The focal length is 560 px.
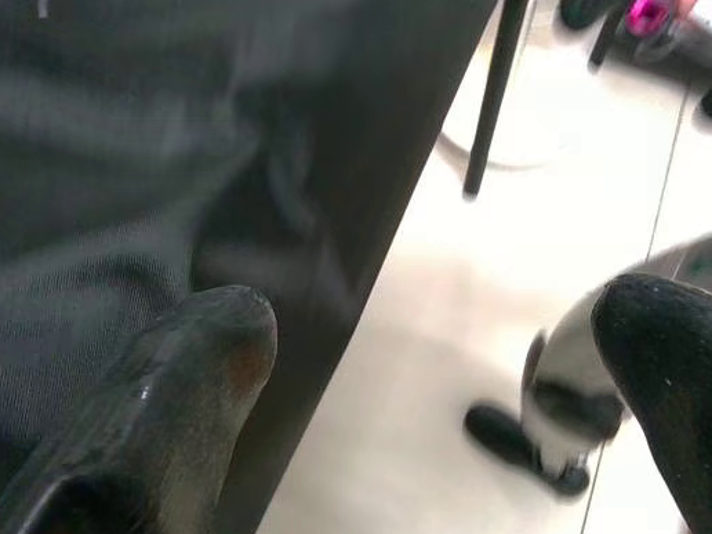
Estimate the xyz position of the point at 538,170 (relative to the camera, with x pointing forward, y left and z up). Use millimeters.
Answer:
(920, -307, 162)

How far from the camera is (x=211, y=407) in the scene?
75 mm

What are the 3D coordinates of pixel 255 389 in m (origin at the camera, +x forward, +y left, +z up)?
(0.097, 0.017, -0.021)

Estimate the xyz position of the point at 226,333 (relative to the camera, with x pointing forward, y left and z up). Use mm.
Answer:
(83, 19, -10)

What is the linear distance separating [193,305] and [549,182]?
90.4cm

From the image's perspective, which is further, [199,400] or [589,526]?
[589,526]

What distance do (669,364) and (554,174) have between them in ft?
2.965

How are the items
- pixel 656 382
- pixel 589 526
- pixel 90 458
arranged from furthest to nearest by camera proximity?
pixel 589 526
pixel 656 382
pixel 90 458

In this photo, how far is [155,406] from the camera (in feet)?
0.214

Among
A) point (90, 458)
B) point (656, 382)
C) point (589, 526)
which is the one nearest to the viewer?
point (90, 458)

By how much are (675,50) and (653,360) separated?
1081 millimetres

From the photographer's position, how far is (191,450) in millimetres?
69

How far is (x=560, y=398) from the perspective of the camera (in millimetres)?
424

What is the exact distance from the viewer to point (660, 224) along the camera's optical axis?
34.10 inches

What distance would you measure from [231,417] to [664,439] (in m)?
0.063

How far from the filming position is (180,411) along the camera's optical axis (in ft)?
0.222

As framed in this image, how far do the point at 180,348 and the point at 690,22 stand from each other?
43.14 inches

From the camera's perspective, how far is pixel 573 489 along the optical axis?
67.4 cm

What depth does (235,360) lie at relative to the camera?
0.275ft

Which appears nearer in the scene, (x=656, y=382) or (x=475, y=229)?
(x=656, y=382)

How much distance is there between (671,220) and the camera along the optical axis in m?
0.868

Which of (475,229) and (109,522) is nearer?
(109,522)

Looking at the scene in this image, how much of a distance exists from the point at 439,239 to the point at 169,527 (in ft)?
2.692
